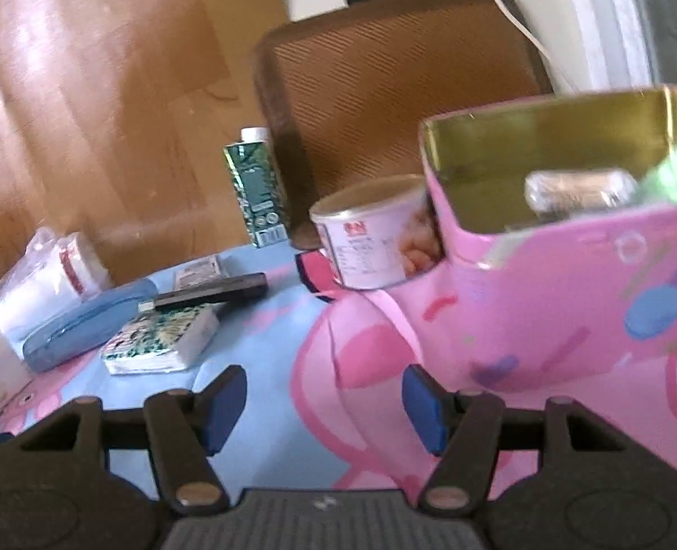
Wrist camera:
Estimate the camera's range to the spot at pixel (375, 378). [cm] 18.5 centimetres
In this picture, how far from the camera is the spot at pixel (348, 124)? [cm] 46.1 centimetres
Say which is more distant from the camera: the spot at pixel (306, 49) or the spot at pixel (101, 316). the spot at pixel (306, 49)
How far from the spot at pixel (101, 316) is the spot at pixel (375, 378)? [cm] 25.4 centimetres
